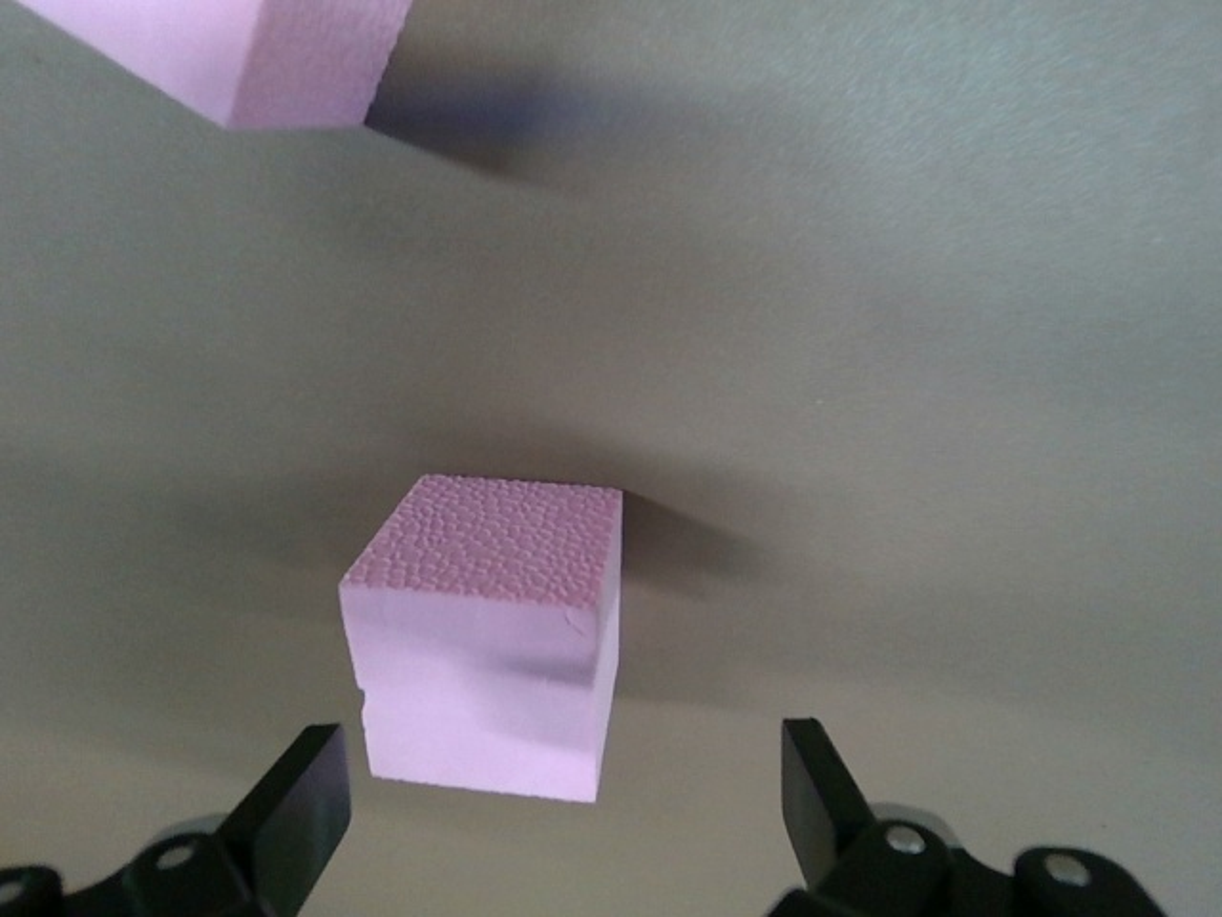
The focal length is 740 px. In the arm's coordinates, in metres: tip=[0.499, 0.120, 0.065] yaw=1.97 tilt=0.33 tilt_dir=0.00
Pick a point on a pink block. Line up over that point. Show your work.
Pink block: pixel (482, 600)
Where the gripper would land: (572, 708)
Offset right in the picture ≈ -0.018 m
Offset up in the picture ≈ 0.028 m
Picture right, in the arm's axes = (cos(yaw), sin(yaw)) = (cos(1.97), sin(1.97)) = (-0.389, 0.921)
Picture up, in the arm's axes = (-sin(yaw), cos(yaw)) = (-0.921, -0.389)
Move = offset right · picture right + offset up · picture up = -0.018 · (-0.389, 0.921) + 0.028 · (-0.921, -0.389) = (-0.019, -0.027) m
Goal = tip + move = (0.499, 0.120) + (-0.019, -0.027) = (0.480, 0.093) m
Distance to move = √((-0.019)² + (-0.027)²) = 0.033 m
Lined up before moving (within 0.02 m)? 0.033 ≥ 0.02, so no
